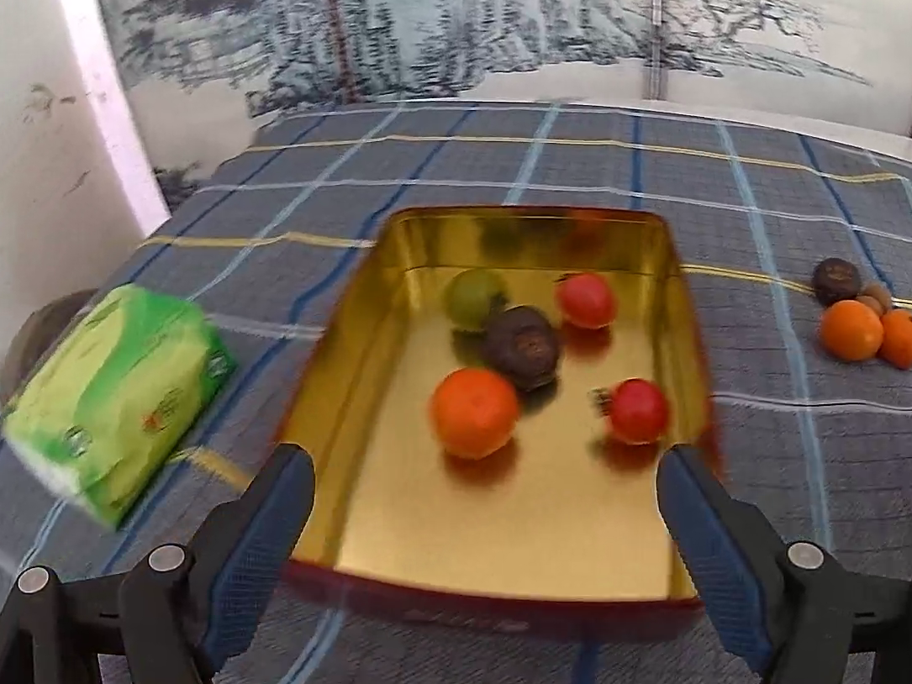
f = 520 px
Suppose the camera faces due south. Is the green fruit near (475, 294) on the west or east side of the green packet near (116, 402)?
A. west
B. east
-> A
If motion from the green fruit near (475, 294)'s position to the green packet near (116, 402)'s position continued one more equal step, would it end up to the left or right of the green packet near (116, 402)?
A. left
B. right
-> A
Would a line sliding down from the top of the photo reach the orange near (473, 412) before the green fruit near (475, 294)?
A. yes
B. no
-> B
